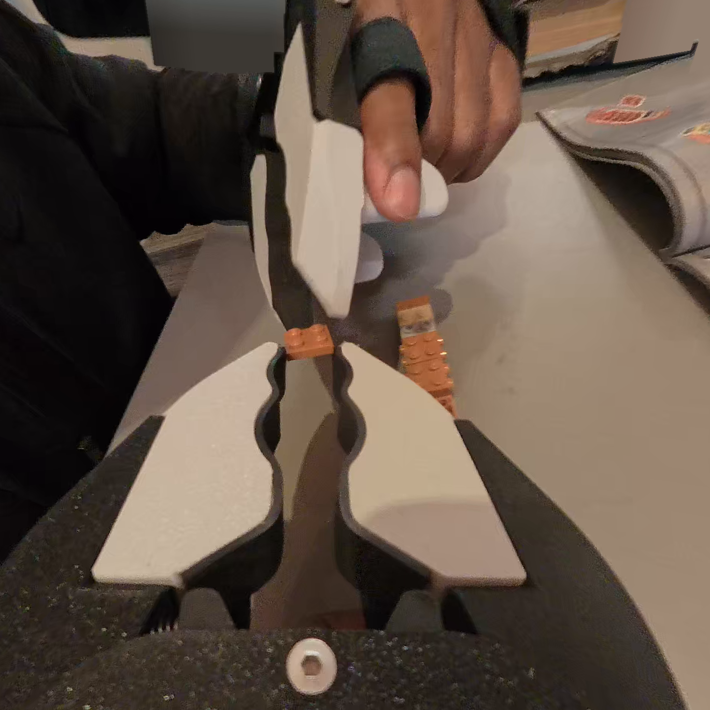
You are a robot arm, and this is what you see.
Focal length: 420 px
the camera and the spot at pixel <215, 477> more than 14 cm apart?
No.
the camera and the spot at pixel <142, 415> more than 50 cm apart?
No.
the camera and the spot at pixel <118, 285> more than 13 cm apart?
Yes.
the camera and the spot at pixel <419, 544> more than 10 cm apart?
No.
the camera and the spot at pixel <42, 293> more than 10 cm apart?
Yes.
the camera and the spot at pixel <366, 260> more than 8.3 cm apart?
Yes.
